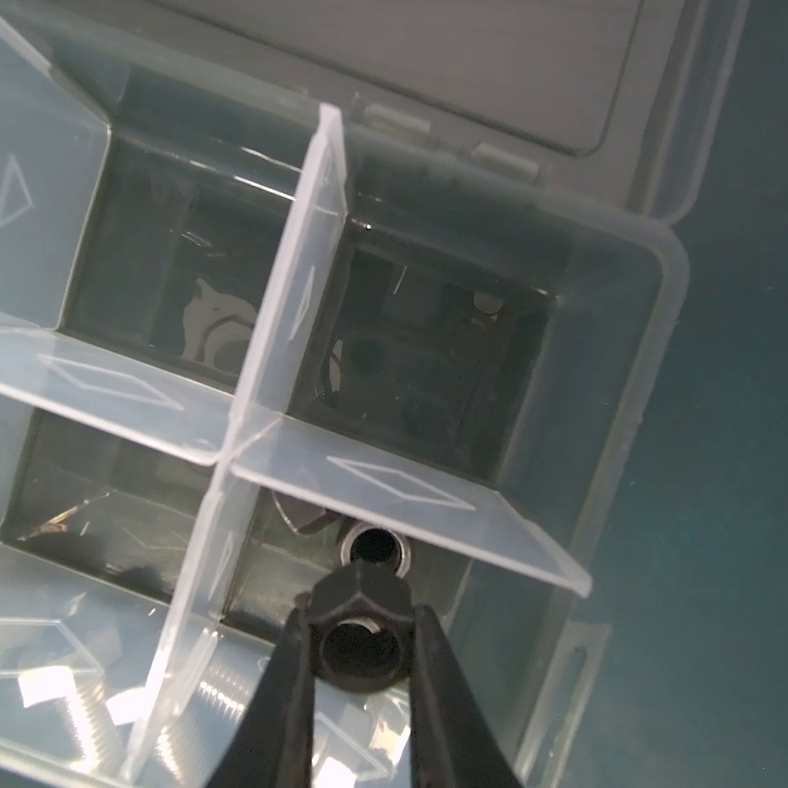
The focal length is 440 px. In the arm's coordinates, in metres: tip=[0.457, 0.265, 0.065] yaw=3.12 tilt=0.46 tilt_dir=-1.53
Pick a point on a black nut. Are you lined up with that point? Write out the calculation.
Black nut: at (360, 614)
Where the gripper would land: (352, 632)
Error right in the picture: about 0.002 m
Error up in the picture: about 0.008 m
Picture right, in the arm's axes = (cos(yaw), sin(yaw)) = (cos(3.12), sin(3.12)) = (-1.000, 0.022)
Picture up, in the arm's axes = (-sin(yaw), cos(yaw)) = (-0.022, -1.000)
Move = error right * picture right + error up * picture up = 0.002 * (-1.000, 0.022) + 0.008 * (-0.022, -1.000) = (-0.002, -0.008) m
Goal = tip + move = (0.457, 0.265) + (-0.002, -0.008) = (0.455, 0.257) m
Length of the move = sqrt((-0.002)^2 + (-0.008)^2) = 0.008 m
Lined up (within 0.02 m)? 0.008 < 0.02, so yes
